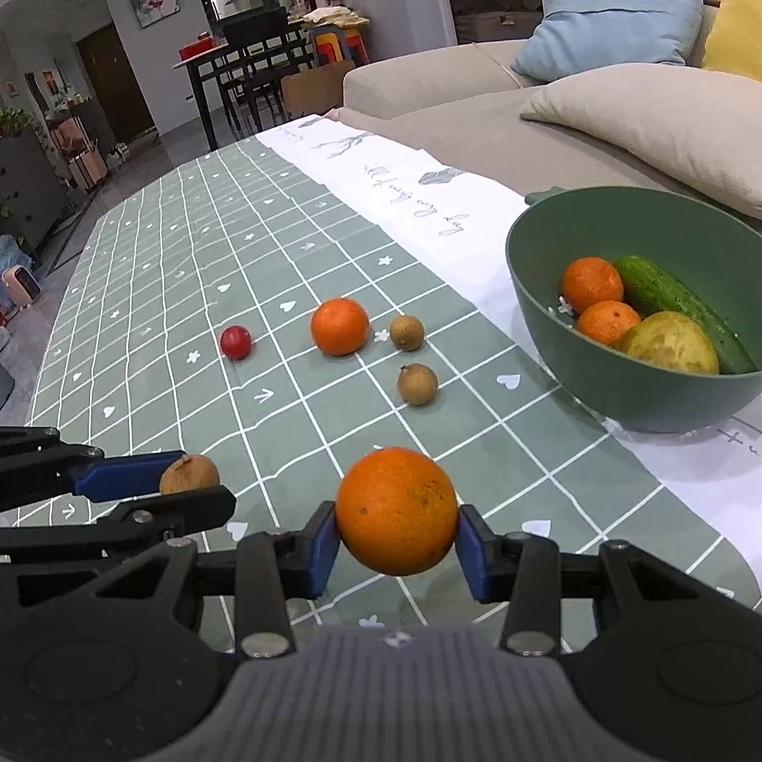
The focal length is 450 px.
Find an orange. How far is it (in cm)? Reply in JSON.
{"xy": [397, 511], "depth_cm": 11.8}
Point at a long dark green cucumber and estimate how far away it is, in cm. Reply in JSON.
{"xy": [652, 290], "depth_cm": 26.4}
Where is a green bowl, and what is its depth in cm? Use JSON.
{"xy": [732, 268], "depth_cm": 24.6}
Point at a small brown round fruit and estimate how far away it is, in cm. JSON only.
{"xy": [192, 473], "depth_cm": 16.7}
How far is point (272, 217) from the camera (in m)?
0.53
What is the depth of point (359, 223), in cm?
46.2
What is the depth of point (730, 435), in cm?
22.0
